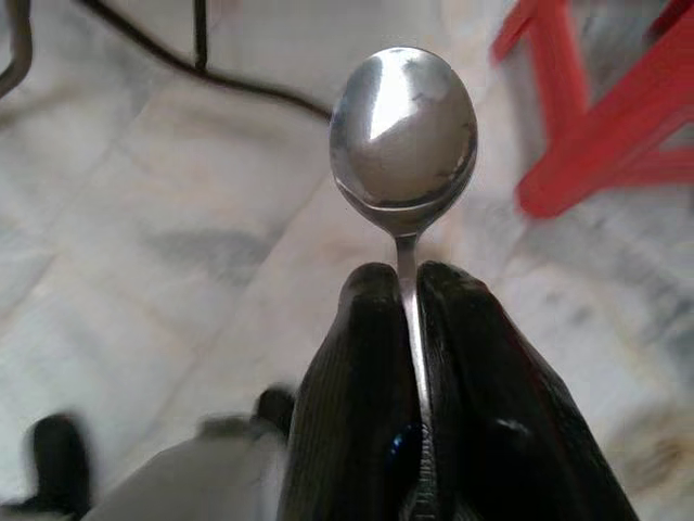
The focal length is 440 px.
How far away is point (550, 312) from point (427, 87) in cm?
62.0

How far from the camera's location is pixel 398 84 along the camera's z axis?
0.11m

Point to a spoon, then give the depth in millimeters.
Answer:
[405, 125], 110 millimeters

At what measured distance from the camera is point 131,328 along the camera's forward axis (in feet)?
2.09

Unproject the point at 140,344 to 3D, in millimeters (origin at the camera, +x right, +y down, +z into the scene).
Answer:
(-300, 129, 631)

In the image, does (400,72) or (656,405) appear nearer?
(400,72)

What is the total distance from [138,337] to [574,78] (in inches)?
26.85

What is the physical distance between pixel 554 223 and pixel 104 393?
0.71m

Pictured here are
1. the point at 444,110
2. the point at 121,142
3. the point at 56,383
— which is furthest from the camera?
the point at 121,142

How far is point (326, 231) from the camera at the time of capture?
675 millimetres

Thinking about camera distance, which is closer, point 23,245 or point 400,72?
point 400,72

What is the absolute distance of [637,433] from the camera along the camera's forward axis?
0.61 m

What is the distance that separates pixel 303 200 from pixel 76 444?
46.7 centimetres

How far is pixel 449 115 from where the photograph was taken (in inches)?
4.32

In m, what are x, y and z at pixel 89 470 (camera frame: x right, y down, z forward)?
(-0.352, 0.293, 0.592)

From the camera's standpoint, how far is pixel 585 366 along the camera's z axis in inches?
24.86

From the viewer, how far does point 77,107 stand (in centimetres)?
76.9

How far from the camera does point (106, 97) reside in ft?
2.53
